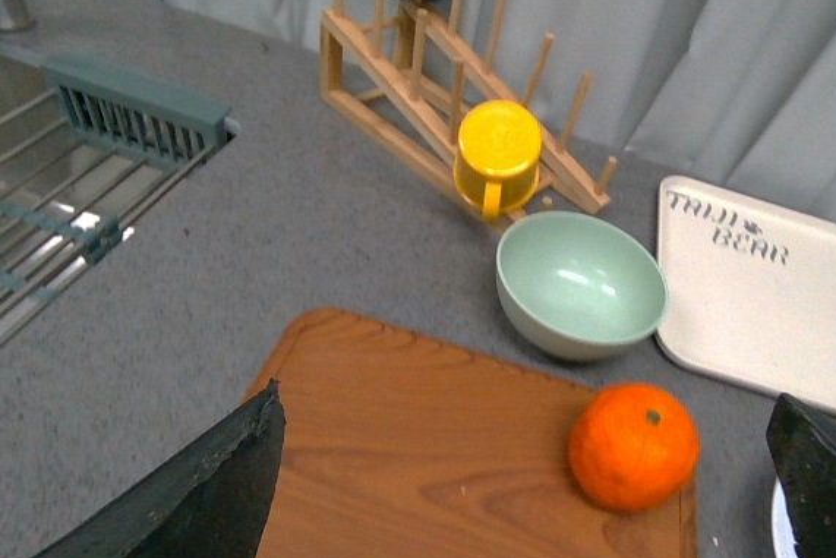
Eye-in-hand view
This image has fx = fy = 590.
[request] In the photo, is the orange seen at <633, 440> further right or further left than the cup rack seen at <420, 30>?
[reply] right
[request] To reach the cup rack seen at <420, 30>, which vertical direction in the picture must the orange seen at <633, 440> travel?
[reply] up
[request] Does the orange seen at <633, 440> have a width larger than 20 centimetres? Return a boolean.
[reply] false
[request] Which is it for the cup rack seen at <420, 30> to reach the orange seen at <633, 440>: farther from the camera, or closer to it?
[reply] closer
